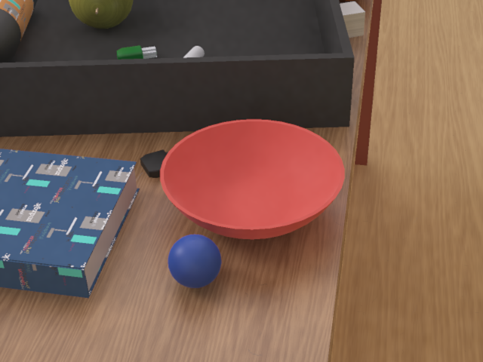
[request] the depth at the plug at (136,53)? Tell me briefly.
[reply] The distance from the camera to the plug at (136,53) is 87.5 centimeters.
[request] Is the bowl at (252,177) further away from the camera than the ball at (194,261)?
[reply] Yes.
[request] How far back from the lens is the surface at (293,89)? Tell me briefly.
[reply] The distance from the camera to the surface at (293,89) is 75.5 centimeters.
